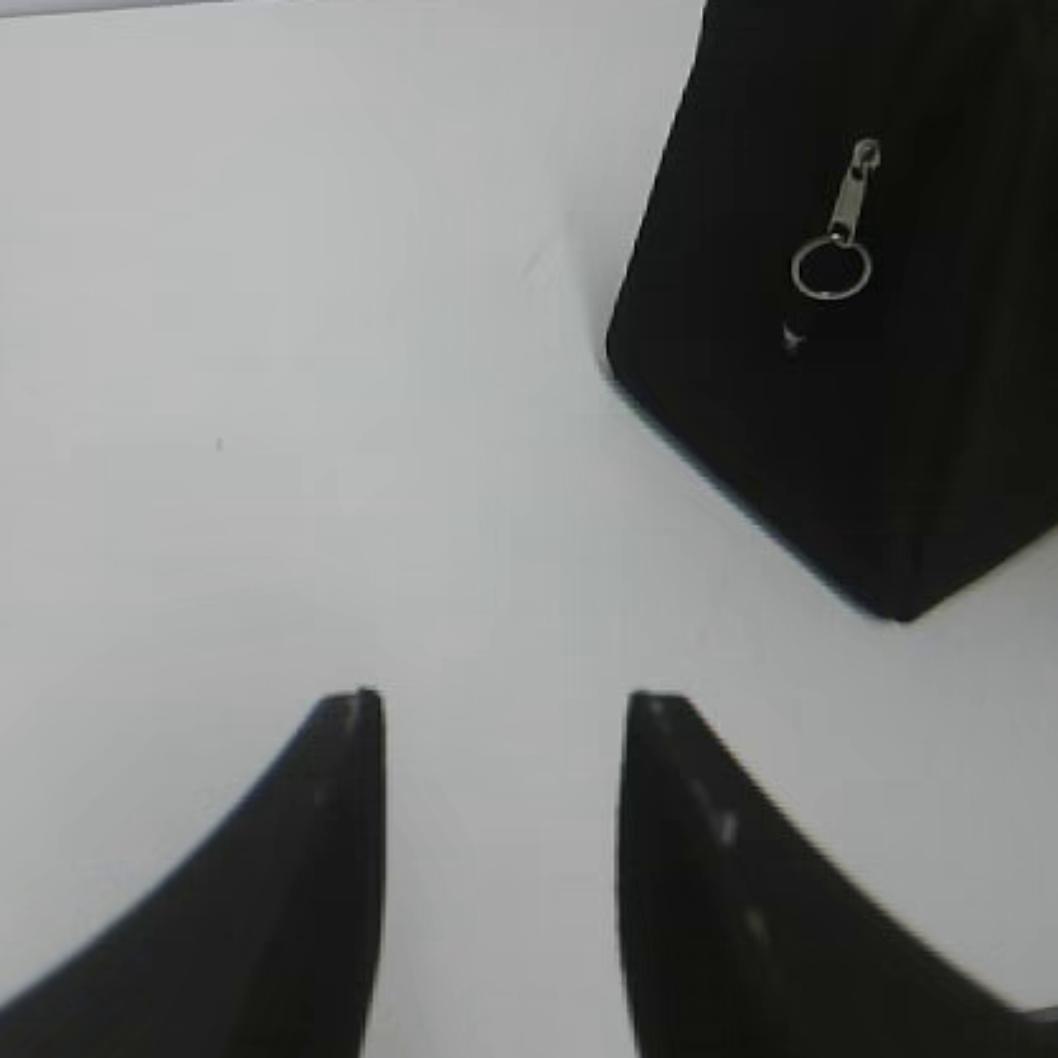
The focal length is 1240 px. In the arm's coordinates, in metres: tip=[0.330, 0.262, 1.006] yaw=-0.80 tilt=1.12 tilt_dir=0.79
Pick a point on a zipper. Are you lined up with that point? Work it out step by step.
Zipper: at (843, 222)
Spot straight below the gripper: below the image
Error right in the image: about 0.102 m
Error up in the image: about 0.259 m
Image right, in the arm's axes = (cos(yaw), sin(yaw)) = (cos(-0.80), sin(-0.80)) = (0.697, -0.717)
Image up, in the arm's axes = (-sin(yaw), cos(yaw)) = (0.717, 0.697)
Move = error right * image right + error up * image up = 0.102 * (0.697, -0.717) + 0.259 * (0.717, 0.697) = (0.257, 0.107) m
New position = tip + move = (0.330, 0.262) + (0.257, 0.107) = (0.587, 0.369) m
Distance to move = sqrt(0.257^2 + 0.107^2) = 0.278 m
Lined up (within 0.02 m)? 0.278 >= 0.02, so no
